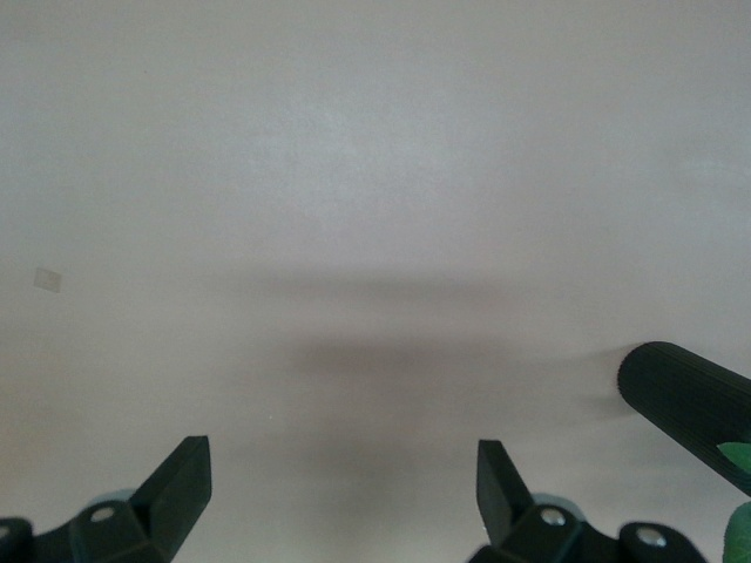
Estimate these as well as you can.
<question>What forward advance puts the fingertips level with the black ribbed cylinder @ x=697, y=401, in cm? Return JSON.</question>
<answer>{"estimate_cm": 25.8}</answer>
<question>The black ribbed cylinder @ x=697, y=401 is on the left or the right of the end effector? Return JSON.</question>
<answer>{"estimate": "right"}</answer>
